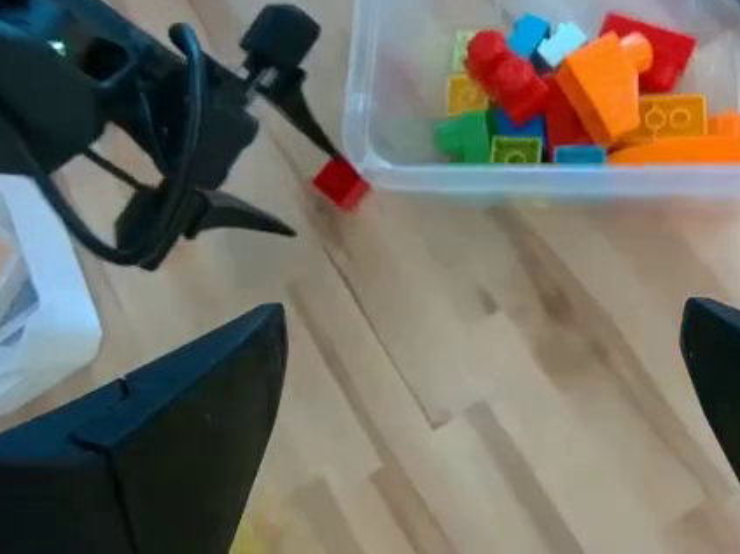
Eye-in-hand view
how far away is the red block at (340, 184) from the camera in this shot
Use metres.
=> Approximately 0.43 m
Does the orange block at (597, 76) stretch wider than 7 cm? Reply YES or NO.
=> NO
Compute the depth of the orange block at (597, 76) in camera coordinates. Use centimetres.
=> Approximately 37 cm
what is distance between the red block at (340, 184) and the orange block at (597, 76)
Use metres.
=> Approximately 0.20 m
